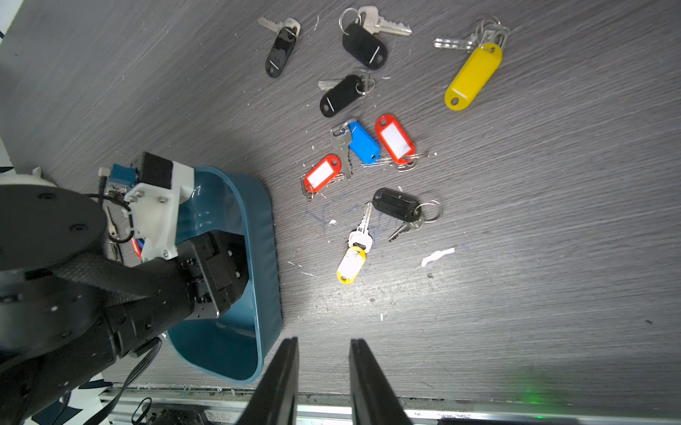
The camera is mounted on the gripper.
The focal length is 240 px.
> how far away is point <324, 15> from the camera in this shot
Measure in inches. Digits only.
9.4
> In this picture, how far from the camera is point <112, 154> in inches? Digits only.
16.7
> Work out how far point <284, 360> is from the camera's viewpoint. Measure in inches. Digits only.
3.1
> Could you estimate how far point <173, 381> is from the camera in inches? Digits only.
19.5
